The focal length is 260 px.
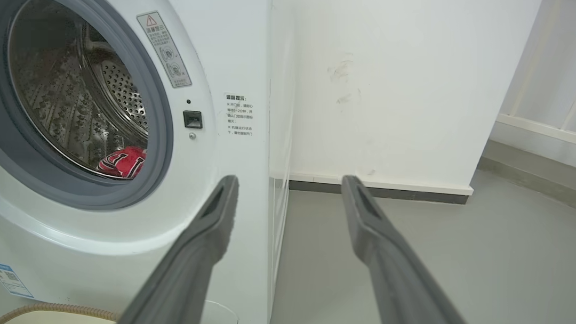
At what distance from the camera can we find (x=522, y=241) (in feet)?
2.733

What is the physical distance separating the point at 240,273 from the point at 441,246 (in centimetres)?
67.4

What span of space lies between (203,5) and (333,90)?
673 mm

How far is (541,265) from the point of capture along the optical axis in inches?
29.39

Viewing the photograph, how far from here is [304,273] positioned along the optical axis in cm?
70.2

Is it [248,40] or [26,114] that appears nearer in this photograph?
[248,40]

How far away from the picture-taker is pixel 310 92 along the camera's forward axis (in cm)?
89.2

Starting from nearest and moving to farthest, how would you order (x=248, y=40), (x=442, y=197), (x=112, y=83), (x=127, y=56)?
(x=248, y=40), (x=127, y=56), (x=112, y=83), (x=442, y=197)

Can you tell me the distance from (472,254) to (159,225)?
0.863 meters

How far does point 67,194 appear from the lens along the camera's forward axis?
0.415 meters

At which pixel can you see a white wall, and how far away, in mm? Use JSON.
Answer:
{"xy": [399, 75], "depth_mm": 834}

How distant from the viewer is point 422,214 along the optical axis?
94.4 centimetres

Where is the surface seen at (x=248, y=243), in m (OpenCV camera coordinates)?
(-0.060, 0.123, 0.394)

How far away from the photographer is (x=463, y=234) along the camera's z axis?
856 millimetres

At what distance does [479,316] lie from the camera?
0.600 meters

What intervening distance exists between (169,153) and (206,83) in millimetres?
116

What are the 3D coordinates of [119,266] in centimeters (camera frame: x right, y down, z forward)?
(-30.0, 18.6, 45.2)

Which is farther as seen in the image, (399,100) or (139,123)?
(399,100)
